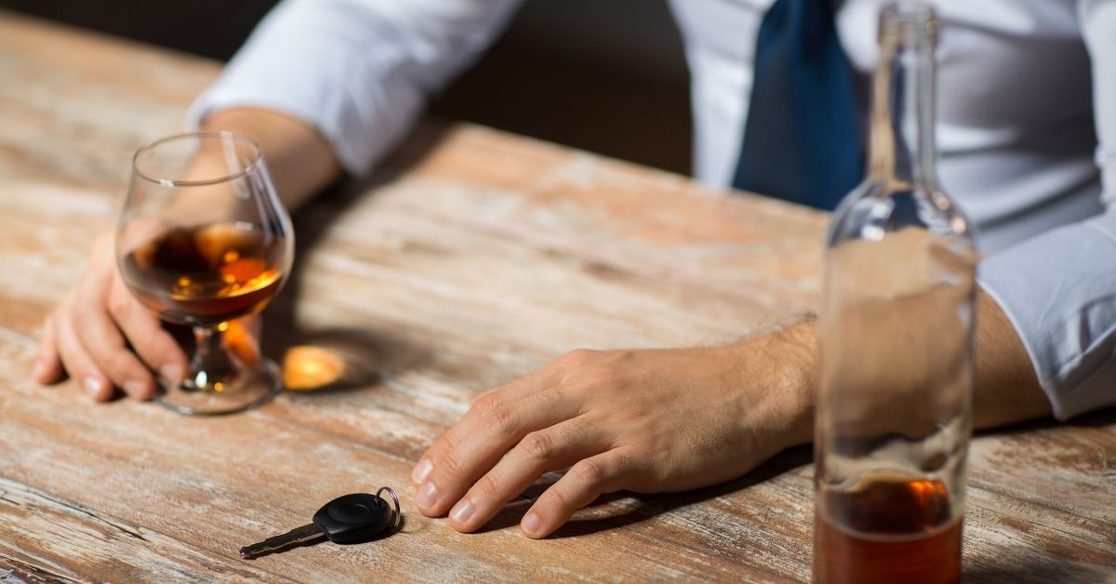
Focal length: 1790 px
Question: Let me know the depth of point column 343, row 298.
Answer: 0.921 m

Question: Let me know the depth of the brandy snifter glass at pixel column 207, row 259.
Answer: 0.836 m

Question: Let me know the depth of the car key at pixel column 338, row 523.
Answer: 0.729 m

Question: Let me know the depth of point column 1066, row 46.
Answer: 0.979 m

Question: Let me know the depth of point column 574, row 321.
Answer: 0.892 m

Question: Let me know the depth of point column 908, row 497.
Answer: 0.648 m

